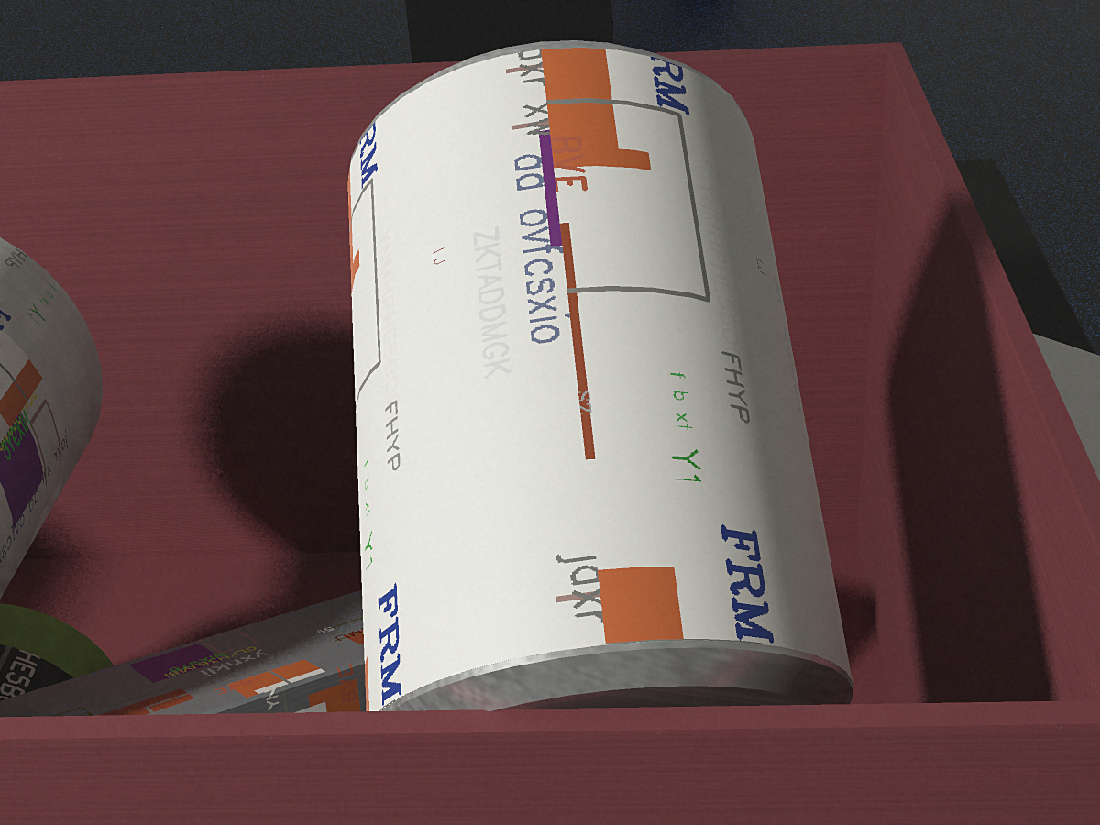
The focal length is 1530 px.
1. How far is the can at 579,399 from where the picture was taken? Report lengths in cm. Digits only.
22
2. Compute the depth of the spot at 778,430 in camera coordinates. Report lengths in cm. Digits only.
23
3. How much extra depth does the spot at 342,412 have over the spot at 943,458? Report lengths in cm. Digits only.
13
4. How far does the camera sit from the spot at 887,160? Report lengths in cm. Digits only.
42
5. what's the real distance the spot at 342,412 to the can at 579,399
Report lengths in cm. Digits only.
27
